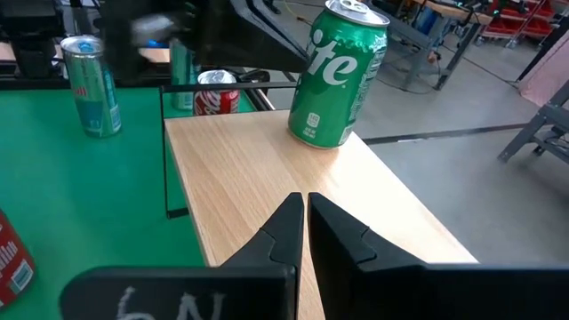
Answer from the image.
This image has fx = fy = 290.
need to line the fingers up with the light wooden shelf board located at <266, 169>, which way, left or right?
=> Left.
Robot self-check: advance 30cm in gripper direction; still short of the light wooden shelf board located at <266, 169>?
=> No.
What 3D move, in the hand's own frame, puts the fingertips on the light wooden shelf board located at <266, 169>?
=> Left: 2.6cm, then down: 4.3cm, then forward: 14.0cm.
